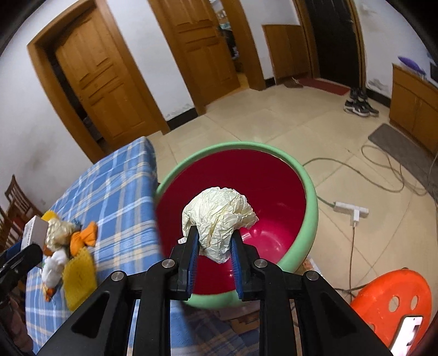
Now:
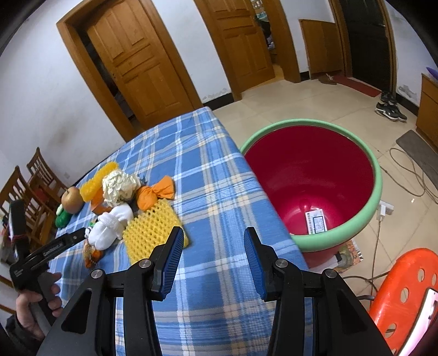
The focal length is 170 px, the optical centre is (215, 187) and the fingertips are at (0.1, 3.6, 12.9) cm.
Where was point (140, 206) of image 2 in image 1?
[71, 252]
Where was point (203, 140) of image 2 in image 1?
[125, 181]
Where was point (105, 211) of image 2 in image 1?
[50, 254]
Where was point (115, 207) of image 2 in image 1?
[55, 252]
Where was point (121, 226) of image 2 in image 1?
[61, 269]
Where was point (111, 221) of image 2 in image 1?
[53, 265]
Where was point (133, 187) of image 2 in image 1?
[64, 235]
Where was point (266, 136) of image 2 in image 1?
[196, 162]
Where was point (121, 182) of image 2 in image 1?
[54, 231]
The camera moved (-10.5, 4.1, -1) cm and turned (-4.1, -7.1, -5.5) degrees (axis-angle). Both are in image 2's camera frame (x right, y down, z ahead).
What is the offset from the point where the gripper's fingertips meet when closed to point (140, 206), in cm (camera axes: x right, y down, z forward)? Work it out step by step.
Match in image 1: (71, 252)
Lens distortion: too large to triangulate
Depth: about 22.3 cm
Right of the camera: about -10.5 cm
Down from the camera: about 2.7 cm
Offset = (right, down, depth) - fingertips = (-10.5, 2.7, 22.3) - (0.1, 3.6, 12.9) = (-10.6, -0.9, 9.4) cm
Between the fingers? no
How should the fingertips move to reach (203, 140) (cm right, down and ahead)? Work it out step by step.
Match in image 1: (125, 181)
Lens distortion: too large to triangulate
Depth: about 30.9 cm
Right of the camera: about -2.2 cm
Down from the camera: about -8.8 cm
Offset = (right, down, depth) - fingertips = (-2.2, -8.8, 30.9) - (0.1, 3.6, 12.9) = (-2.3, -12.4, 18.0) cm
Between the fingers? no
